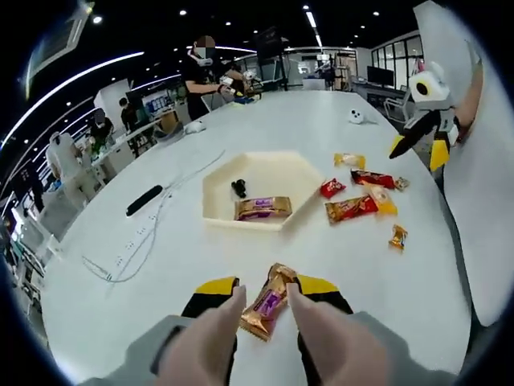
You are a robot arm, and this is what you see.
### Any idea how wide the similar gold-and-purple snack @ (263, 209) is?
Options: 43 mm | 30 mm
30 mm

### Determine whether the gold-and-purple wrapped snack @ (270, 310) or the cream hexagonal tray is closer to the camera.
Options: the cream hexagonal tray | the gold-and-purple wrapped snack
the gold-and-purple wrapped snack

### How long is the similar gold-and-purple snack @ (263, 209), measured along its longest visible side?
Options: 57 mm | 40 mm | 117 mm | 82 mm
82 mm

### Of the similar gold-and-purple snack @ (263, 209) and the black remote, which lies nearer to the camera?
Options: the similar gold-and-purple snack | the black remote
the similar gold-and-purple snack

